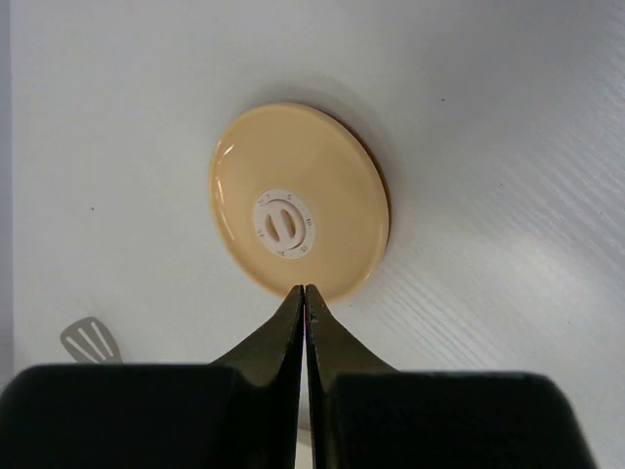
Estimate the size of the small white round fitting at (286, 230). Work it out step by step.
Real span ≈ 4.2 cm
Edges: (273, 190), (295, 258)
Span in pixels = √((295 - 273)² + (258 - 190)²) = 71 px
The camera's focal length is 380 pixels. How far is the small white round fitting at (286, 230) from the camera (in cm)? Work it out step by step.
Depth = focal length · real span / span in pixels = 380 · 4.2 / 71 = 22.5 cm
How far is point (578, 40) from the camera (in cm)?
13.3
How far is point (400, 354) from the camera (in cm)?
22.7
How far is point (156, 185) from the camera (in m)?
0.290
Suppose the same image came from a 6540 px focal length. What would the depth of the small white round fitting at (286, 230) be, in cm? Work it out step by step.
Depth = focal length · real span / span in pixels = 6540 · 4.2 / 71 = 386.9 cm
